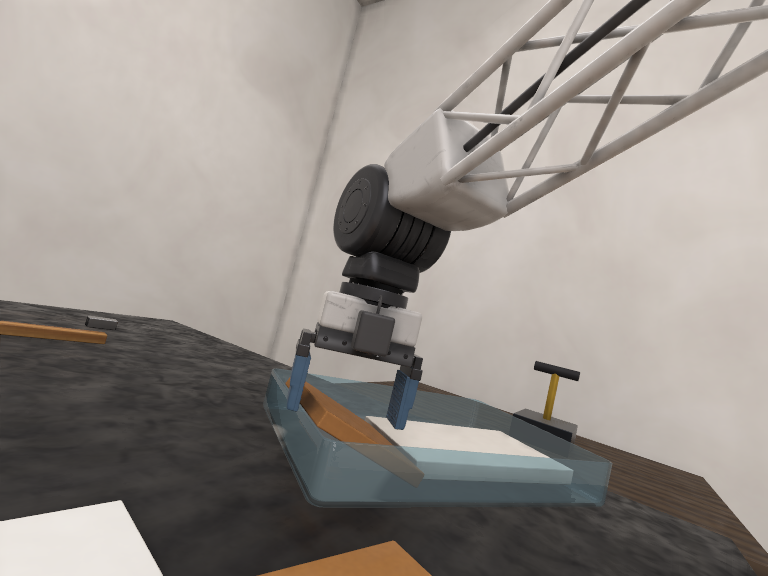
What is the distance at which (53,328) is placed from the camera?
615 mm

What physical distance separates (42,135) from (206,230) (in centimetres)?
59.4

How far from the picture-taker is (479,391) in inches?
57.29

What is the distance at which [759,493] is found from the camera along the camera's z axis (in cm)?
102.9

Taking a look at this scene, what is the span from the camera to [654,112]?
1.33m

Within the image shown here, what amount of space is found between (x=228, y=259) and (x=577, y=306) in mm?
1463

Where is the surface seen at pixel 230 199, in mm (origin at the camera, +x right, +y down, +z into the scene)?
(-687, -396, 1707)

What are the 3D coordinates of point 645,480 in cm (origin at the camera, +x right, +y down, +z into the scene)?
(59.7, 44.0, 87.2)

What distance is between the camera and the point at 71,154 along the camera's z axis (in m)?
1.22

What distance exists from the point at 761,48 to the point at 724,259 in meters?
0.69

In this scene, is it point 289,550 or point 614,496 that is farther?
point 614,496

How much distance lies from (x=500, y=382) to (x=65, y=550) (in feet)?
4.52

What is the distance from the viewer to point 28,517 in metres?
0.22

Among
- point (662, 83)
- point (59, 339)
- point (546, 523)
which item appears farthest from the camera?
point (662, 83)

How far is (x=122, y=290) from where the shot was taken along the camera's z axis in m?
1.40

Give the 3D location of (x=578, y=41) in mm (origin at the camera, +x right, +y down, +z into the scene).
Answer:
(131, -166, 256)

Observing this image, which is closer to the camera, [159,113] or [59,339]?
[59,339]

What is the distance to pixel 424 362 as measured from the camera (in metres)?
1.59

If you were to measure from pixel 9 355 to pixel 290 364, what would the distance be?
4.948 feet

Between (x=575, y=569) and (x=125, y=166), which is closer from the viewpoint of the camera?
(x=575, y=569)

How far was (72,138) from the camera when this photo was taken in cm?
121.3

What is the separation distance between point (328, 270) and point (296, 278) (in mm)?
219

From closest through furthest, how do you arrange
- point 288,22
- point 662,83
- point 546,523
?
point 546,523 < point 662,83 < point 288,22
